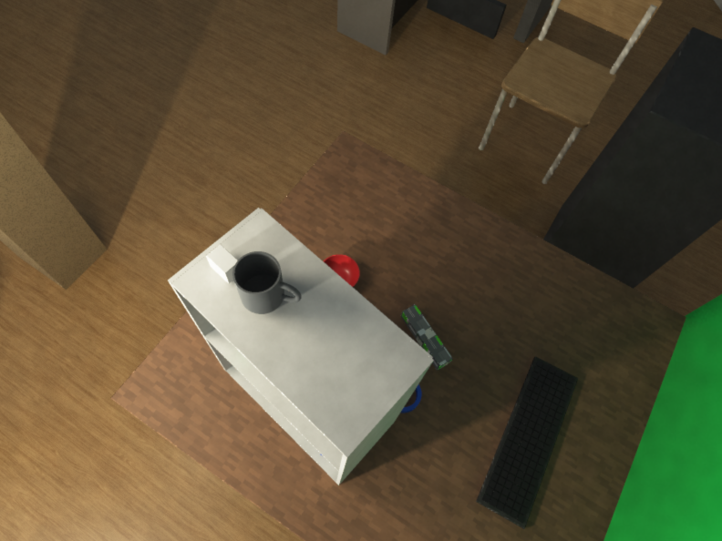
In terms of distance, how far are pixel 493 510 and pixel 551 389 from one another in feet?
1.190

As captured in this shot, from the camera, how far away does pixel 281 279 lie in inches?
33.88

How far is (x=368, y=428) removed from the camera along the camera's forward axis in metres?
0.833

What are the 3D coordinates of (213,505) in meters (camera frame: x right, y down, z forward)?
(-0.561, 0.897, 2.000)

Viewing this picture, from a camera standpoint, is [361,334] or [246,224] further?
[246,224]

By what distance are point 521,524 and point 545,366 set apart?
0.419 meters

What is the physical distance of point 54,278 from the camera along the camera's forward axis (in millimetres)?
2239

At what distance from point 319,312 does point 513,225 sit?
3.280ft

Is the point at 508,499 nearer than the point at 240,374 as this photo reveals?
Yes

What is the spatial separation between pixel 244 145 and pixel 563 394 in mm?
2028

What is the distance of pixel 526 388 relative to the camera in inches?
57.28

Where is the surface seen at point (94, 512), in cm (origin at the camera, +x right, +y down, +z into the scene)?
(-99.8, 90.6, 196.6)

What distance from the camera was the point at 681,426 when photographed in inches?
49.92

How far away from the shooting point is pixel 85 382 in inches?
85.64

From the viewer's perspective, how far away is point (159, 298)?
2.358 m

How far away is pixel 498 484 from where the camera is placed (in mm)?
1337

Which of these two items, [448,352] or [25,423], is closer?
[448,352]
